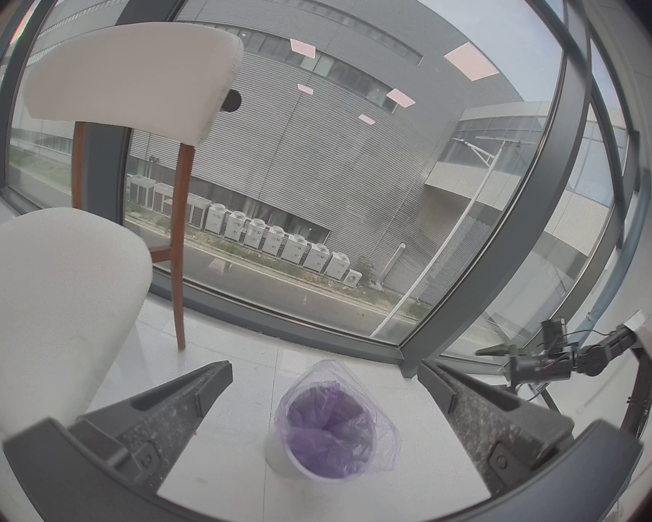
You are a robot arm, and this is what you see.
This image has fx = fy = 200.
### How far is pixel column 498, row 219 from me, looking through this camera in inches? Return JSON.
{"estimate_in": 26.5}

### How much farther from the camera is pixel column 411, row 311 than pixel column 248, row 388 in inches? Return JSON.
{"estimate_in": 12.7}

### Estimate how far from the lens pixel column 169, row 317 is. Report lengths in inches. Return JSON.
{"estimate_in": 22.7}

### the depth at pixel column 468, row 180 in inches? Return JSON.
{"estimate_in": 23.6}

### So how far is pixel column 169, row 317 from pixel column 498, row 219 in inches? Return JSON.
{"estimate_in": 52.6}

